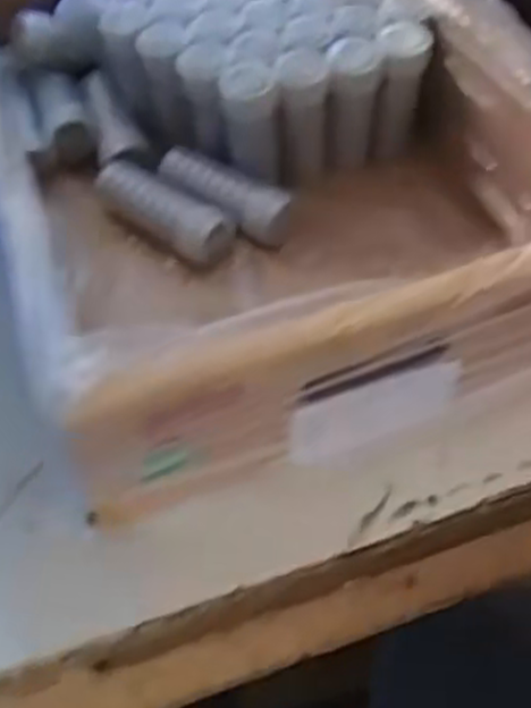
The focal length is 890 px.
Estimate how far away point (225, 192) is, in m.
0.50
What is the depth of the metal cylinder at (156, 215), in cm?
50.0
